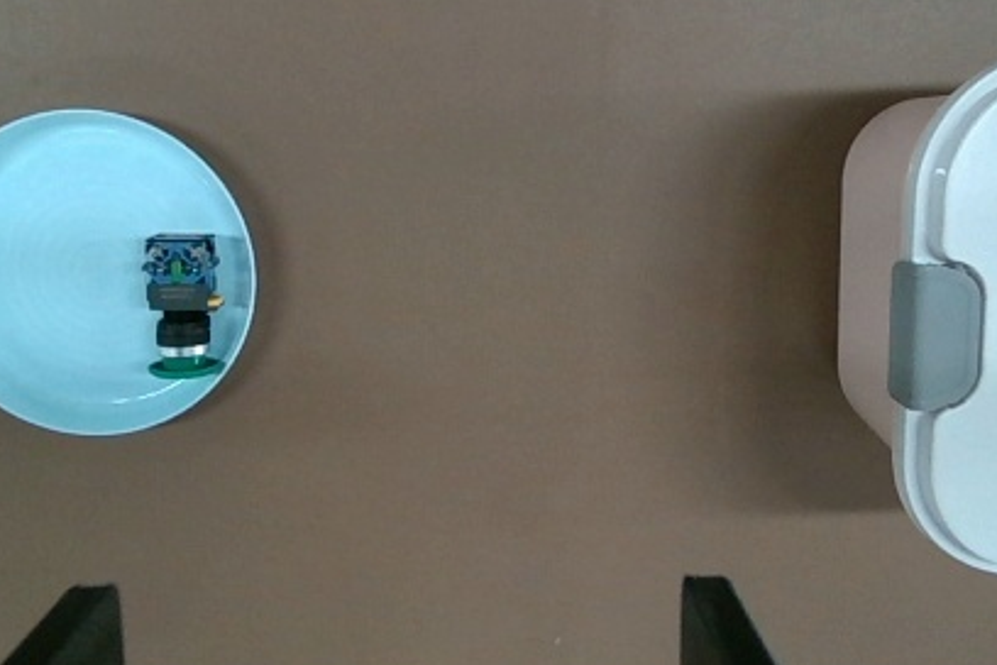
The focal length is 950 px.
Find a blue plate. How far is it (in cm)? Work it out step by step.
Position in the image: (45, 213)
Edges: (87, 111), (87, 433)
Size in the image = 433 - 111 = 322 px
True size ≈ 18.3 cm
Depth = focal length × true size / size in the image = 950 × 18.3 / 322 = 54.0 cm
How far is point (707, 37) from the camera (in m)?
0.53
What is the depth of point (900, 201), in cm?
40.8
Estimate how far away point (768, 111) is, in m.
0.54
